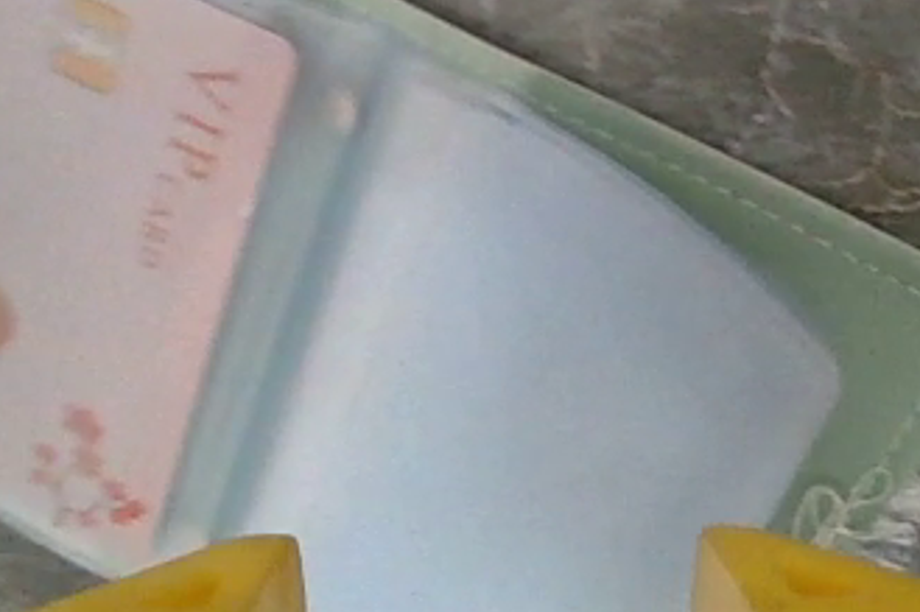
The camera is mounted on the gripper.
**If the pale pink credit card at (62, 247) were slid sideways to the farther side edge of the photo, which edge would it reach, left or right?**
Right.

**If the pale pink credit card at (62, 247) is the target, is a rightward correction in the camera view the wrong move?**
Yes.

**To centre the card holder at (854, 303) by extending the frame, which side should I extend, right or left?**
Right.

